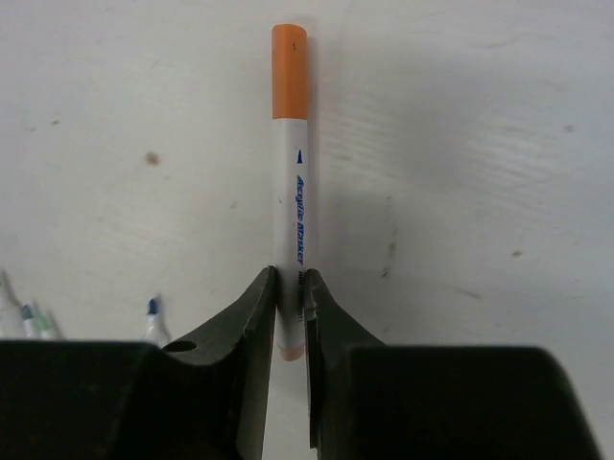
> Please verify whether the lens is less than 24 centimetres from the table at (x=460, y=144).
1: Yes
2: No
1: Yes
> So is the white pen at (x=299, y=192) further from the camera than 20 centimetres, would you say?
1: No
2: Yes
1: No
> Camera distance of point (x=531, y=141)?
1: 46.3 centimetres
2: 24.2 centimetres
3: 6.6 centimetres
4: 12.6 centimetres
4: 12.6 centimetres
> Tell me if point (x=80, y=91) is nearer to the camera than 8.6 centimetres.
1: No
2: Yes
1: No
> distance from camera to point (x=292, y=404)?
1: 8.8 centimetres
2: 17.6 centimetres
2: 17.6 centimetres
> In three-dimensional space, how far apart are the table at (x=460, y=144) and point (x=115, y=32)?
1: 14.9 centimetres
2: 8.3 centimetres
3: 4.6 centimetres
1: 14.9 centimetres
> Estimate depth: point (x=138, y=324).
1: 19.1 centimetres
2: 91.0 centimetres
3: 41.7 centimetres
1: 19.1 centimetres
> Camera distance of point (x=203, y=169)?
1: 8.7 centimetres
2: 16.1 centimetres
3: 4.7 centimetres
2: 16.1 centimetres
